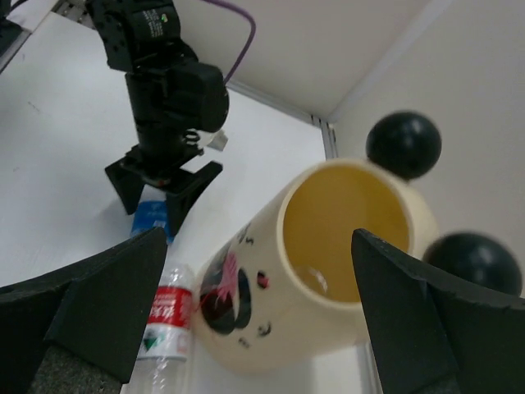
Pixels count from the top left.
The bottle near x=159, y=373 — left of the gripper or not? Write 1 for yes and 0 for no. 1
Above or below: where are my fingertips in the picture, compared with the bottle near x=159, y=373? above
